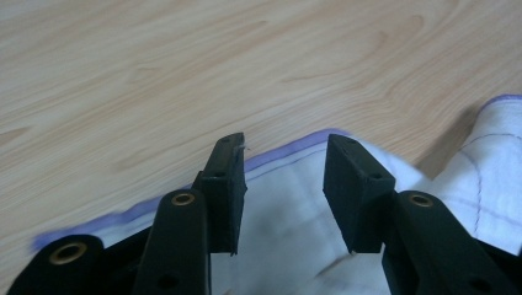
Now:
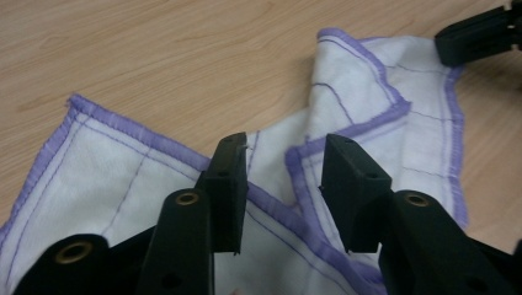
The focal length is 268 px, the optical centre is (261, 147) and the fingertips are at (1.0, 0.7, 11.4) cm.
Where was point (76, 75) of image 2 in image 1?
[175, 123]
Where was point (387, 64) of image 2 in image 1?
out of view
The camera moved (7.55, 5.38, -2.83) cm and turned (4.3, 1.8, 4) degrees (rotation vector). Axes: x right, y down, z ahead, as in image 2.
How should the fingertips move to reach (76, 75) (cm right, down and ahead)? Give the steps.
In image 1: (175, 123)
Lens distortion: small
Corrected for the turn = (175, 123) rotated by (-4.3, -1.8, -4) degrees = (165, 149)
Shift in x = 165 − 76 = 89 px
Pixels from centre = 165 − 261 = -96 px
Depth = (focal length × move right − pixels from centre × move ahead) / shift = (268 × 7.55 − (-96) × (-2.83)) / 89 = (2023.4 − 271.68) / 89 = 1751.72 / 89 = 19.7 cm
Right of the camera = (x − centre x) × depth / focal length = (76 − 261) × 19.7 / 268 = -13.6 cm
Down from the camera = (y − centre y) × depth / focal length = (75 − 147) × 19.7 / 268 = -5.3 cm
From the fingertips = (right, down, depth) − fingertips = (-13.6, -5.3, 19.7) − (1.0, 0.7, 11.4) = (-14.6, -6.0, 8.3) cm
Between the fingers? no
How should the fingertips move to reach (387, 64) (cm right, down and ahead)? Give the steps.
In image 1: out of view, so can't triangulate
Estimated depth ≈ 19.7 cm
Right of the camera = (x − centre x) × depth / focal length = (387 − 261) × 19.7 / 268 = 9.3 cm
Down from the camera = (y − centre y) × depth / focal length = (64 − 147) × 19.7 / 268 = -6.1 cm
From the fingertips = (right, down, depth) − fingertips = (9.3, -6.1, 19.7) − (1.0, 0.7, 11.4) = (8.3, -6.8, 8.3) cm
Between the fingers? no
